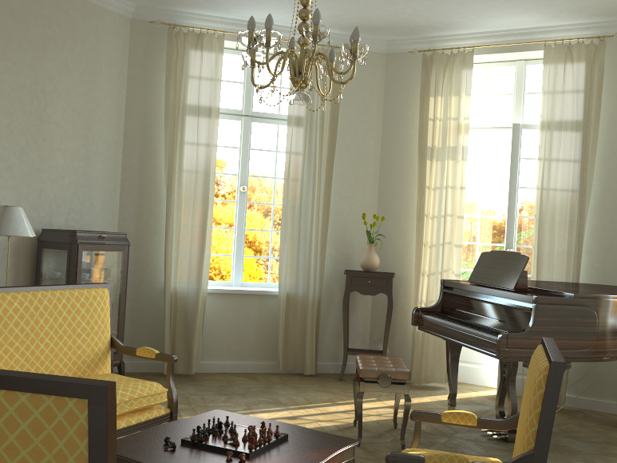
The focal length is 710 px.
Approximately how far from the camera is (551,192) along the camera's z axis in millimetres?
6550

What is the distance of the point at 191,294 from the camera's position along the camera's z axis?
6.98 m

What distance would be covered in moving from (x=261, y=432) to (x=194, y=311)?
12.6 ft

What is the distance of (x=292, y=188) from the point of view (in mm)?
7344

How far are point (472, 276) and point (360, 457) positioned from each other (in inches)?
69.2

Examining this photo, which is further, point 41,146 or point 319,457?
point 41,146

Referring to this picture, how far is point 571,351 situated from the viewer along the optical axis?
465cm

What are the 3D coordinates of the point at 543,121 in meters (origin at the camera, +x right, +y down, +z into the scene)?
(2.23, -1.04, 6.63)

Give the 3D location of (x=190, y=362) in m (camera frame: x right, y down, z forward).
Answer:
(-1.15, 1.28, 6.96)

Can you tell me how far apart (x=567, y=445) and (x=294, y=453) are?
2982 millimetres

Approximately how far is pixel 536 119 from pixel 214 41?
3354 mm

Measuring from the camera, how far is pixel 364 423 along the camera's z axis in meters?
5.61

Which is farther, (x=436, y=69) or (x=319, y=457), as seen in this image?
(x=436, y=69)

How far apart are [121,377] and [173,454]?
1201 mm

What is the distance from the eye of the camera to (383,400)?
644cm

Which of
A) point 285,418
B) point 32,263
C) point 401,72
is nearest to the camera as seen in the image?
point 285,418

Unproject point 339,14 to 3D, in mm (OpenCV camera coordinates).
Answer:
(301, -2088, 6814)

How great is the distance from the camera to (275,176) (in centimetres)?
774

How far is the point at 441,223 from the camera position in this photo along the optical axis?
7119mm

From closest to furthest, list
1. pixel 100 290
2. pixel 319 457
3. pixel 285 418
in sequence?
pixel 319 457 < pixel 100 290 < pixel 285 418

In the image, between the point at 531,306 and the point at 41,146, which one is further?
the point at 41,146

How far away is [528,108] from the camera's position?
720 cm

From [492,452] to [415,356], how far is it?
2.20m
